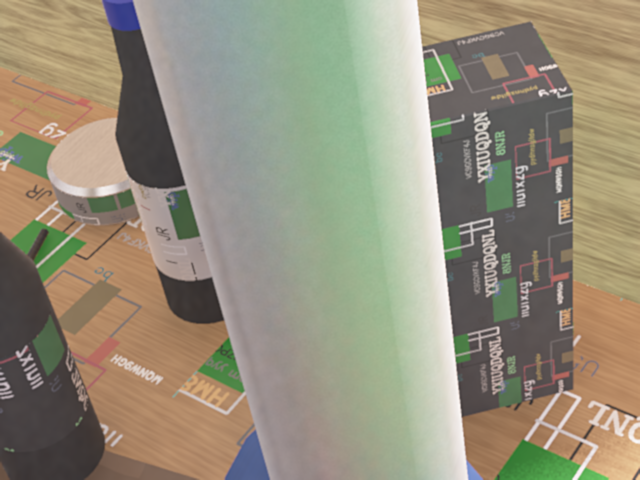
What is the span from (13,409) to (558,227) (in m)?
0.300

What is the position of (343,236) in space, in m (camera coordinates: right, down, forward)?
(0.007, -0.001, 0.376)

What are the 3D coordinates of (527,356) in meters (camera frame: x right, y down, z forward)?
(0.115, 0.064, 0.704)

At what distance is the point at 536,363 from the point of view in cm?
70.9

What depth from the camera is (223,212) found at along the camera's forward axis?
0.379 m

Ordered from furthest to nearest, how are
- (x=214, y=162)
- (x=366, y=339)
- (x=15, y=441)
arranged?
(x=15, y=441)
(x=366, y=339)
(x=214, y=162)

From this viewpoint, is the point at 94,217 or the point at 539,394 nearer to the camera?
the point at 539,394

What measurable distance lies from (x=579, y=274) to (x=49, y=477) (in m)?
0.480

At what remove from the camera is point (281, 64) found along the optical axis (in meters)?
0.331

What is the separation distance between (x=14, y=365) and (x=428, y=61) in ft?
0.855

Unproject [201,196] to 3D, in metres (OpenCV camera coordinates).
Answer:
(-0.036, -0.013, 0.384)

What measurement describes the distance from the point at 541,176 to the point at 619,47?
0.873 feet

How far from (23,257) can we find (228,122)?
0.329 metres

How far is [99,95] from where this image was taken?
4.198ft

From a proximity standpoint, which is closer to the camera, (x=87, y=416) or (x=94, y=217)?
(x=87, y=416)

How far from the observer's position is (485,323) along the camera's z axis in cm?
67.9

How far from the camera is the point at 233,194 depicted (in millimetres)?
370

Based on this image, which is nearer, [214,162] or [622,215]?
[214,162]

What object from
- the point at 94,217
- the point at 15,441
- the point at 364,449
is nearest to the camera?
the point at 364,449

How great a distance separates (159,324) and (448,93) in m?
0.300

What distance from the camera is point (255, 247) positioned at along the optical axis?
382mm

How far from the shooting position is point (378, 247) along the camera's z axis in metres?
0.384

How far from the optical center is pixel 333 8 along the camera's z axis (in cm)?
32.5
